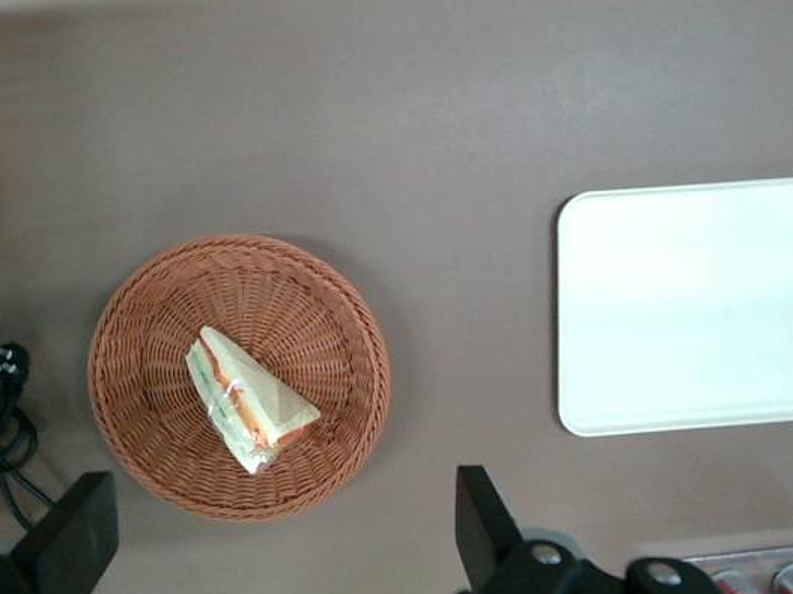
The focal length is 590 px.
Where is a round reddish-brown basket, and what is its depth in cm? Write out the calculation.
Location: (140, 313)
Endpoints: (89, 378), (390, 378)
Apparent size = 390 - 89 = 301 px
Physical size ≈ 29.4 cm
Depth = focal length × physical size / apparent size = 590 × 29.4 / 301 = 57.6 cm
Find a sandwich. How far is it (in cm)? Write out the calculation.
Location: (247, 402)
Endpoints: (212, 421), (266, 368)
Apparent size = √((266 - 212)² + (421 - 368)²) = 76 px
Physical size ≈ 7.2 cm
Depth = focal length × physical size / apparent size = 590 × 7.2 / 76 = 55.9 cm
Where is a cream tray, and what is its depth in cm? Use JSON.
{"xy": [697, 307], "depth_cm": 62.1}
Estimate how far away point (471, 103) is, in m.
0.580
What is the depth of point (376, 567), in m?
0.672
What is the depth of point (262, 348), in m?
0.609
